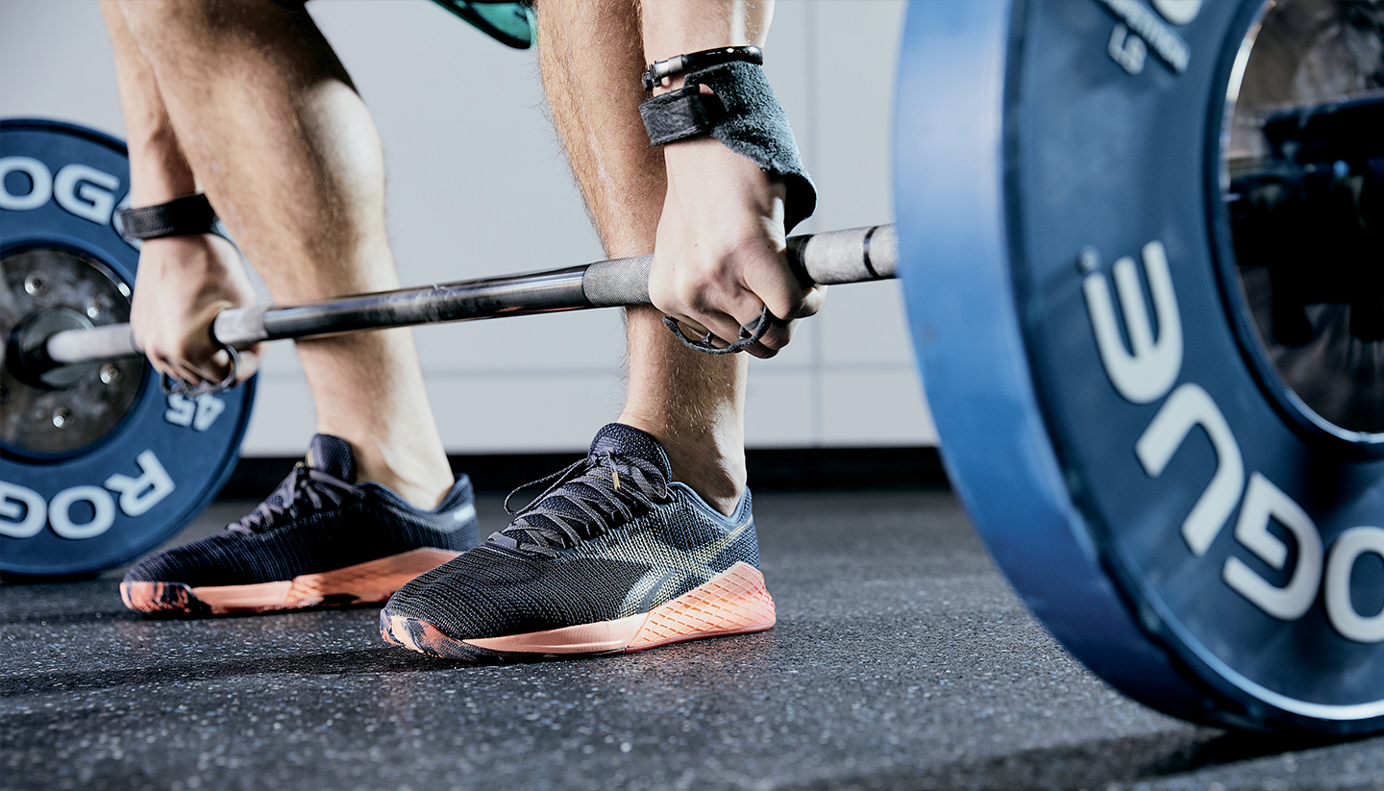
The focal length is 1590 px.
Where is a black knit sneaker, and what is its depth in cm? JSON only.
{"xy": [593, 567], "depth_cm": 114.4}
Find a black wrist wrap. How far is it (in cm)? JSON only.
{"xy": [736, 126], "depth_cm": 103.7}
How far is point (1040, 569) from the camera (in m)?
0.794
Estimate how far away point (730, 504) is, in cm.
123.6
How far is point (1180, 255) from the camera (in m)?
0.811
